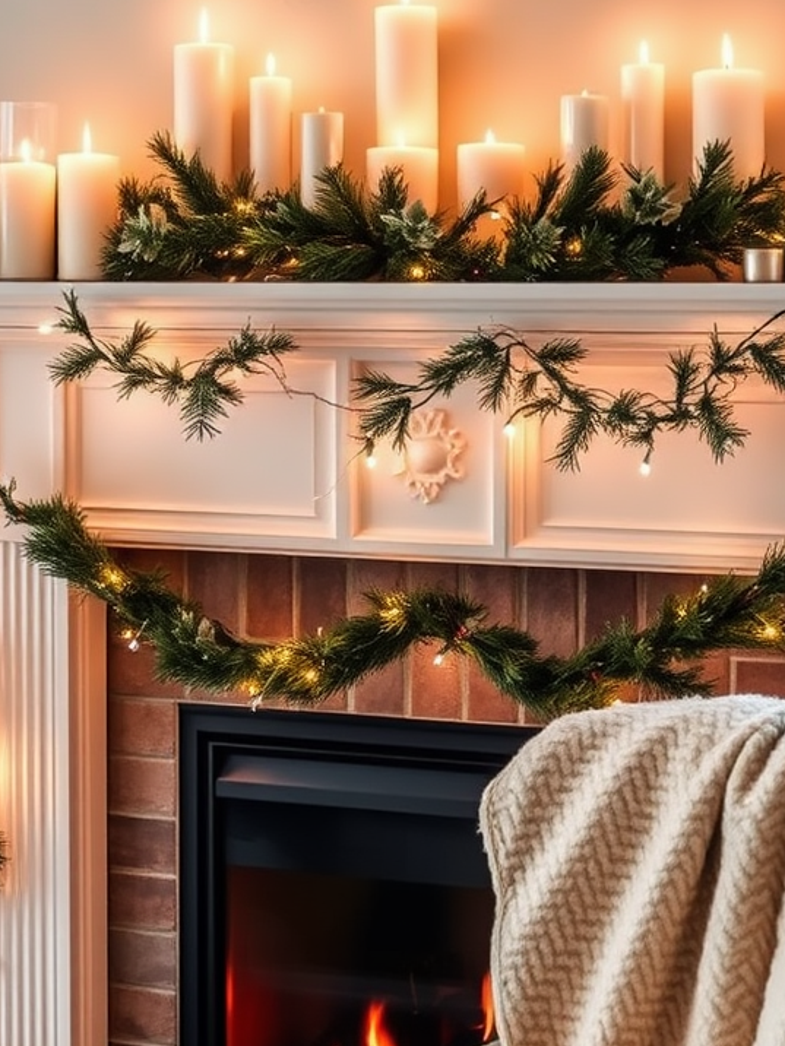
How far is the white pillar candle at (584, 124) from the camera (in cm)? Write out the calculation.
Edge pixels: (574, 94), (573, 165)
True size ≈ 9.3 cm
Apparent size = sqrt((574 - 573)^2 + (165 - 94)^2) = 71 px
Focal length ≈ 2380 px
Distance = focal length * true size / apparent size = 2380 * 9.3 / 71 = 311.7 cm
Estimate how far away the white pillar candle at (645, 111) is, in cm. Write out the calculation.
Edge pixels: (642, 41), (642, 173)
True size ≈ 17.0 cm
Apparent size = 173 - 41 = 132 px
Distance = focal length * true size / apparent size = 2380 * 17.0 / 132 = 306.5 cm
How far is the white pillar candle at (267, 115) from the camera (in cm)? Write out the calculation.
Edge pixels: (270, 54), (270, 191)
True size ≈ 19.0 cm
Apparent size = 191 - 54 = 137 px
Distance = focal length * true size / apparent size = 2380 * 19.0 / 137 = 330.1 cm
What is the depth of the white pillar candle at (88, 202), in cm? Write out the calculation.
Edge pixels: (86, 123), (86, 281)
True size ≈ 22.4 cm
Apparent size = 281 - 123 = 158 px
Distance = focal length * true size / apparent size = 2380 * 22.4 / 158 = 337.4 cm
